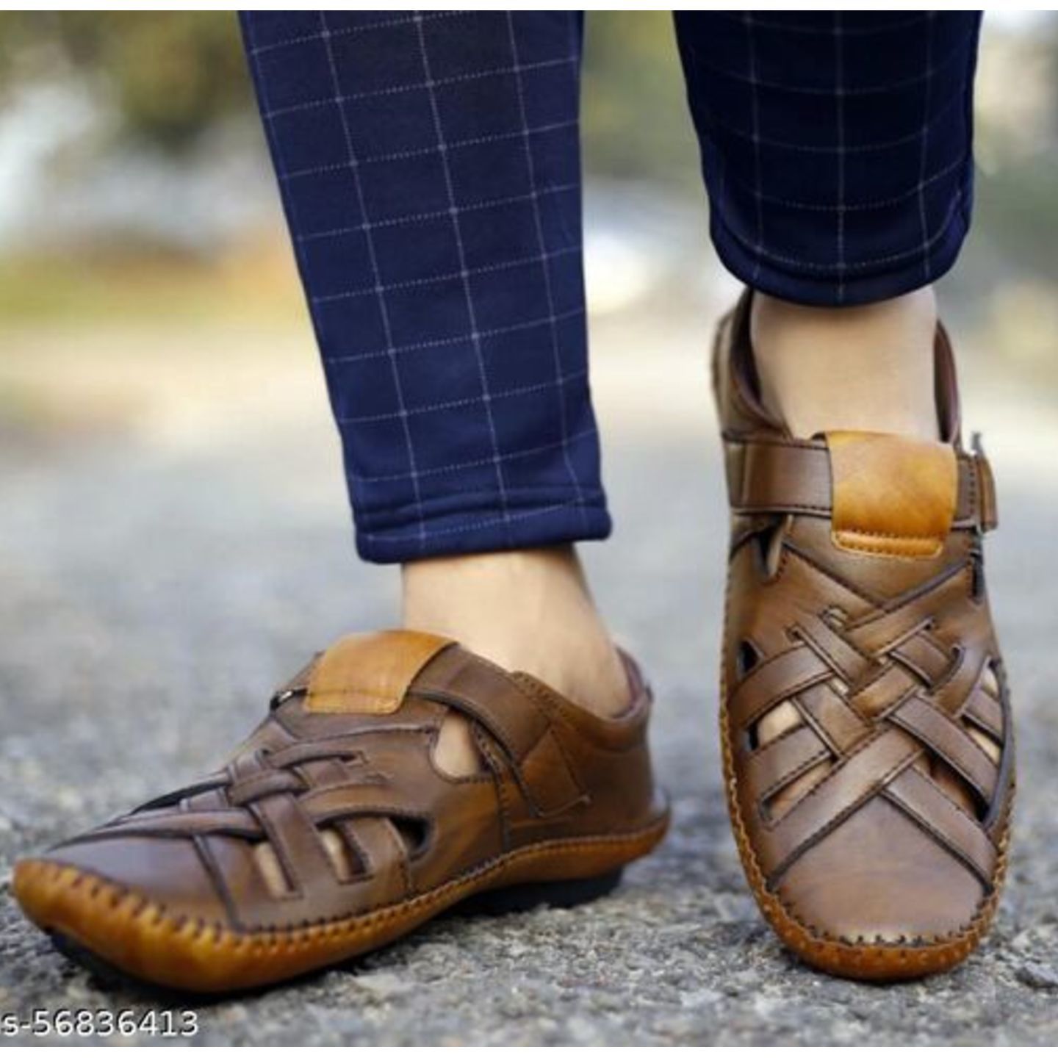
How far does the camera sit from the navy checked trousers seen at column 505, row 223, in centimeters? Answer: 104.2 centimeters
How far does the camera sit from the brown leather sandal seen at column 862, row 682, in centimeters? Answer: 101.4 centimeters
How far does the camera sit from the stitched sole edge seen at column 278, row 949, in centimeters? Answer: 93.5 centimeters
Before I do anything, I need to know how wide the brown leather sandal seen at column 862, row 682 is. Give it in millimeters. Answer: 111 millimeters
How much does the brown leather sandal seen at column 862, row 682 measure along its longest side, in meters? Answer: 0.278 meters
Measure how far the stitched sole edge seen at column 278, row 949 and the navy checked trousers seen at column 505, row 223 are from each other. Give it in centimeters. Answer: 31.1 centimeters
